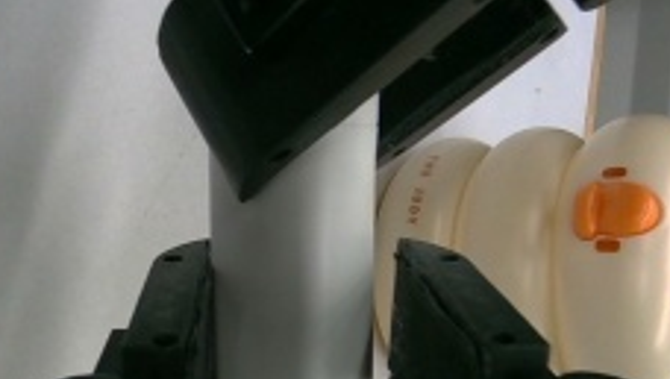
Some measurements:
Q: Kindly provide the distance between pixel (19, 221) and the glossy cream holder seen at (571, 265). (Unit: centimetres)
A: Around 15.1 cm, point to point.
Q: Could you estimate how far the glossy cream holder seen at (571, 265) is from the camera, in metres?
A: The depth is 0.194 m.
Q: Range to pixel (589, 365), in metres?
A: Pixel (589, 365) sits about 0.196 m away.
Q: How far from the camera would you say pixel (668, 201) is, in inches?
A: Estimated at 7.5 in.
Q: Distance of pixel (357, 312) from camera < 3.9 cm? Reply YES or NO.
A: NO.
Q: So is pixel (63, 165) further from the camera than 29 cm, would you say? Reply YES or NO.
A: NO.
